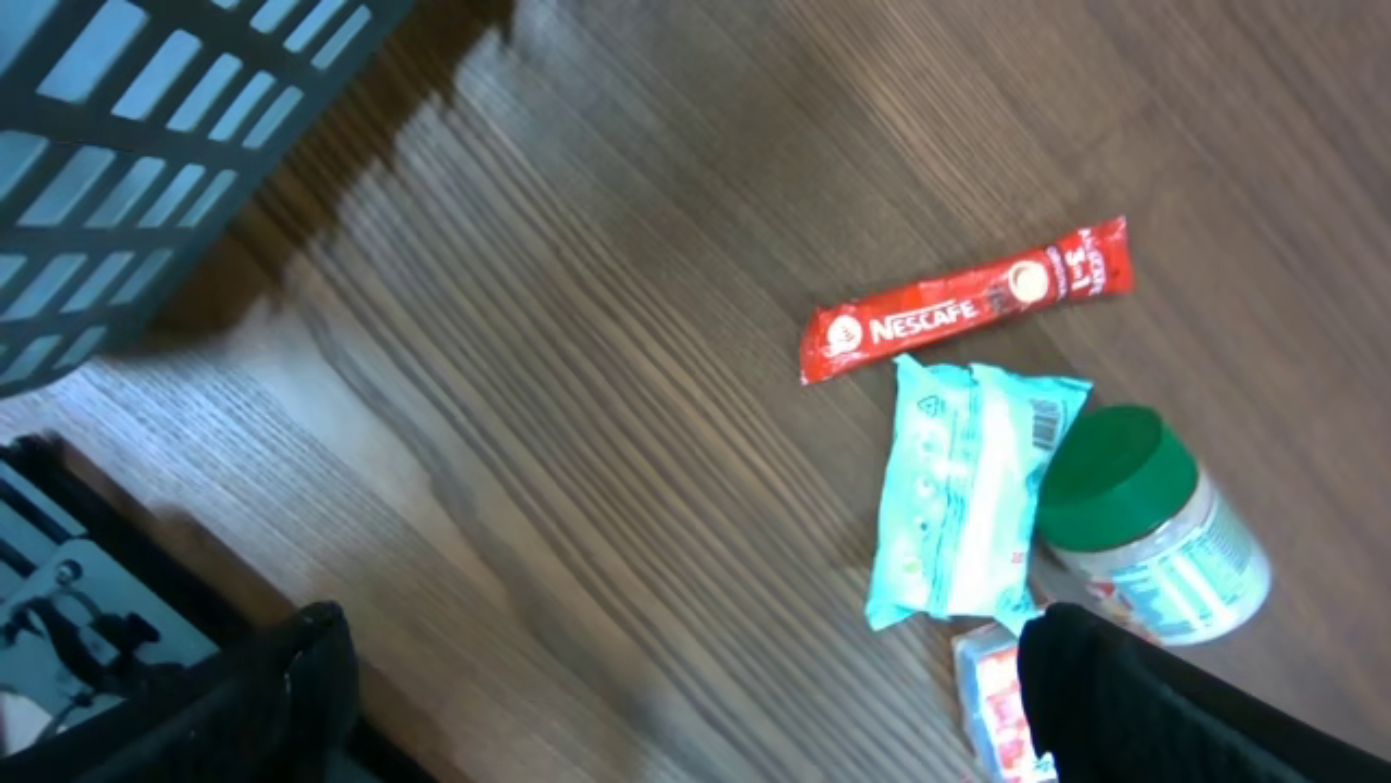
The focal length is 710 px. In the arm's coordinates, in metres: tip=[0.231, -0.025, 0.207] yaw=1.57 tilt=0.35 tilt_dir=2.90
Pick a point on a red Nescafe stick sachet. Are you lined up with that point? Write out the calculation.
Red Nescafe stick sachet: at (892, 322)
Going straight down, the gripper lands at: (650, 410)
Gap right in the image ≈ 0.104 m
Gap up in the image ≈ 0.040 m
Image right, in the arm's axes = (cos(yaw), sin(yaw)) = (cos(1.57), sin(1.57)) = (0.001, 1.000)
Image up, in the arm's axes = (-sin(yaw), cos(yaw)) = (-1.000, 0.001)
Move = gap right × image right + gap up × image up = 0.104 × (0.001, 1.000) + 0.040 × (-1.000, 0.001) = (-0.040, 0.104) m
New position = tip + move = (0.231, -0.025) + (-0.040, 0.104) = (0.191, 0.079) m
Length of the move = √((-0.040)² + 0.104²) = 0.111 m
Lined up (within 0.02 m)? 0.111 ≥ 0.02, so no
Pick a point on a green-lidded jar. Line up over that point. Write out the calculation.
Green-lidded jar: at (1142, 529)
Going straight down, the gripper lands at: (650, 410)
Gap right in the image ≈ 0.186 m
Gap up in the image ≈ -0.037 m
Image right, in the arm's axes = (cos(yaw), sin(yaw)) = (cos(1.57), sin(1.57)) = (0.001, 1.000)
Image up, in the arm's axes = (-sin(yaw), cos(yaw)) = (-1.000, 0.001)
Move = gap right × image right + gap up × image up = 0.186 × (0.001, 1.000) + (-0.037) × (-1.000, 0.001) = (0.037, 0.186) m
New position = tip + move = (0.231, -0.025) + (0.037, 0.186) = (0.268, 0.161) m
Length of the move = √(0.037² + 0.186²) = 0.190 m
Already lined up (within 0.02 m)? 0.190 ≥ 0.02, so no
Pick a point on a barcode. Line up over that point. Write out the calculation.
Barcode: at (1046, 409)
Going straight down, the gripper lands at: (650, 410)
Gap right in the image ≈ 0.164 m
Gap up in the image ≈ 0.004 m
Image right, in the arm's axes = (cos(yaw), sin(yaw)) = (cos(1.57), sin(1.57)) = (0.001, 1.000)
Image up, in the arm's axes = (-sin(yaw), cos(yaw)) = (-1.000, 0.001)
Move = gap right × image right + gap up × image up = 0.164 × (0.001, 1.000) + 0.004 × (-1.000, 0.001) = (-0.004, 0.164) m
New position = tip + move = (0.231, -0.025) + (-0.004, 0.164) = (0.227, 0.139) m
Length of the move = √((-0.004)² + 0.164²) = 0.164 m
Already lined up (within 0.02 m)? 0.164 ≥ 0.02, so no
